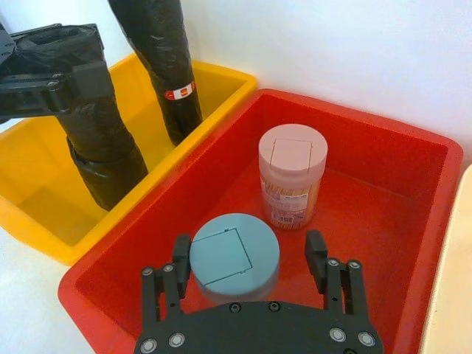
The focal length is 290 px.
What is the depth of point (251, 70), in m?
0.31
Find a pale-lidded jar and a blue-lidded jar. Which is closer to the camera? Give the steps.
Pale-lidded jar: at (293, 178), depth ≈ 20.1 cm
Blue-lidded jar: at (234, 254), depth ≈ 14.7 cm
Depths: 14.7 < 20.1
Answer: blue-lidded jar
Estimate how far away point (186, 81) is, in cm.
28.1
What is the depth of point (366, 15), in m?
0.21
